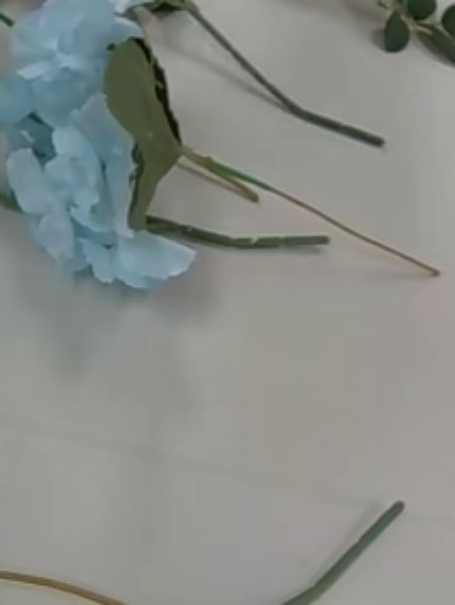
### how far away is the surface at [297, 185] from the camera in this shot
54.8 centimeters.

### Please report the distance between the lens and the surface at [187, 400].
42.3 centimeters.

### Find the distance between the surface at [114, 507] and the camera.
37.7 centimeters.

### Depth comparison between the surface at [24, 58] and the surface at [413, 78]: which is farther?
The surface at [413, 78].

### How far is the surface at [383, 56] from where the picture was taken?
68.3 centimeters.

